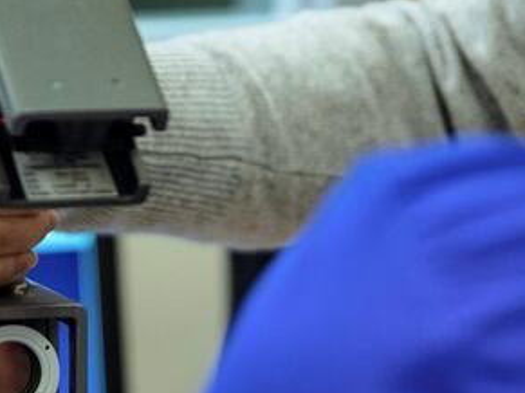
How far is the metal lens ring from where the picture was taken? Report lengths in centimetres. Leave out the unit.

107.6

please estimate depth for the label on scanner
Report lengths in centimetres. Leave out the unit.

101.4

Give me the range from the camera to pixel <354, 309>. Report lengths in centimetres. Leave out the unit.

89.6

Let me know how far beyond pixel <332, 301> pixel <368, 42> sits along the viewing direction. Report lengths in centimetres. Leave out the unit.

43.8

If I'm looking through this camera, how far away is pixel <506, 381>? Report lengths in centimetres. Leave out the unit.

87.9

